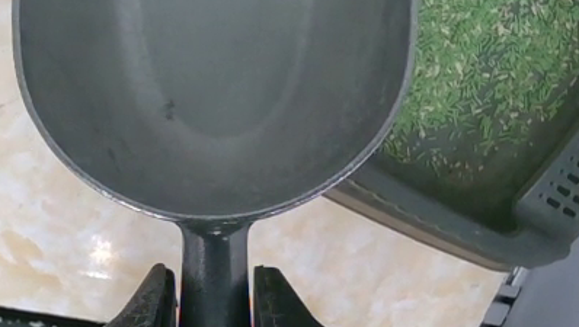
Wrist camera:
**Given point [89, 215] and point [274, 53], return the one farther from the camera.**
point [89, 215]

**Measure how far point [486, 5] and point [166, 289] are from each other.**
0.377m

**How far away does point [351, 2] sit from the point where this was shot?**
0.153m

**Camera distance of point [166, 289]?**
0.118m

**Verify: point [486, 5] has smaller depth from the camera than point [378, 37].**
no

**Please report the distance between the lens and point [332, 317].**
0.486m

**Please estimate how far point [378, 37] lies from point [89, 215].**
0.282m

